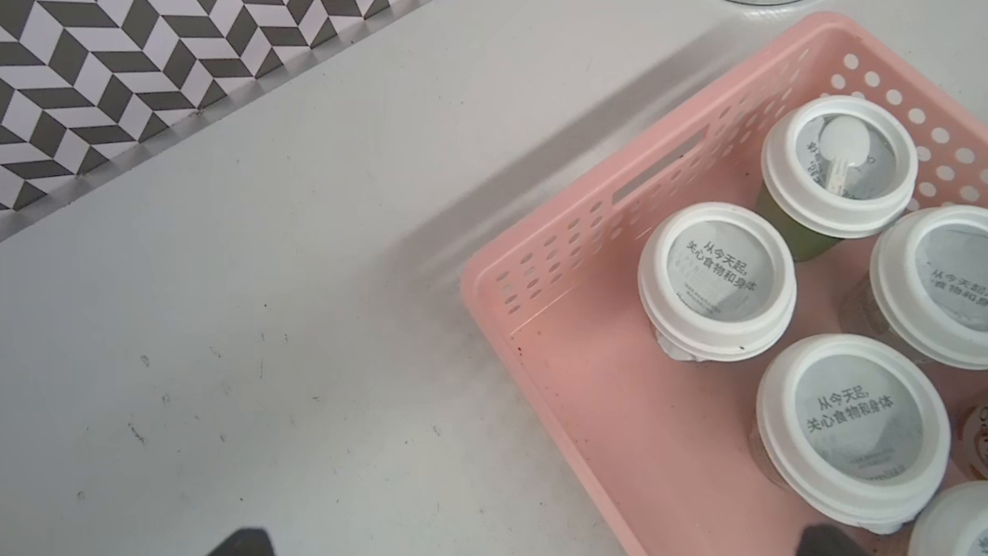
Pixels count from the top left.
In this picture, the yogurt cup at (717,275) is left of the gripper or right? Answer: Confirmed: right.
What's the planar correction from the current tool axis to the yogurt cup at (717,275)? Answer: Move 105 mm to the right and 51 mm down.
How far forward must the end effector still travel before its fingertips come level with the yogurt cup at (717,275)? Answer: Something like 161 mm.
